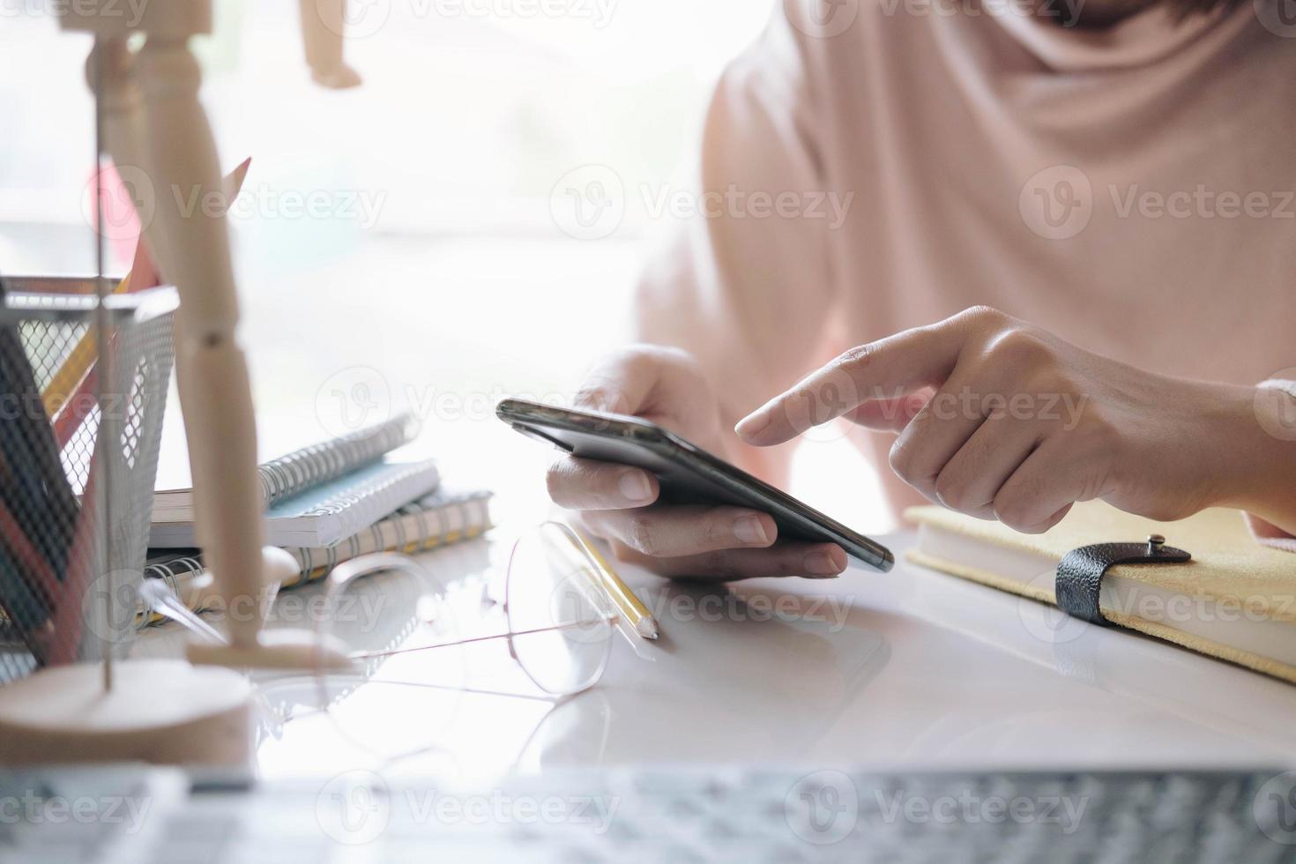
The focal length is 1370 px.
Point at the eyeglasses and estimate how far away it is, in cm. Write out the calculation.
Position in the image: (460, 642)
Opposite edges: (317, 683), (608, 598)
Span in the image = √((608 - 317)² + (683 - 598)²) = 303 px
Physical span ≈ 9.9 cm
Distance from the camera = focal length × physical span / span in the image = 1370 × 9.9 / 303 = 44.8 cm
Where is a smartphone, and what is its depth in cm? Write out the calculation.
Position in the image: (681, 469)
Opposite edges: (499, 403), (892, 554)
Span in the image = √((892 - 499)² + (554 - 403)²) = 421 px
Physical span ≈ 13.0 cm
Distance from the camera = focal length × physical span / span in the image = 1370 × 13.0 / 421 = 42.3 cm
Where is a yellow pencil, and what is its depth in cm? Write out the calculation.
Position in the image: (622, 595)
Opposite edges: (573, 529), (655, 637)
Span in the image = √((655 - 573)² + (637 - 529)²) = 136 px
Physical span ≈ 4.5 cm
Distance from the camera = focal length × physical span / span in the image = 1370 × 4.5 / 136 = 45.3 cm
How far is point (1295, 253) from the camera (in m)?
0.683
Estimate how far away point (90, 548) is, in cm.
37.2
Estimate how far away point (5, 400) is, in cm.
35.8
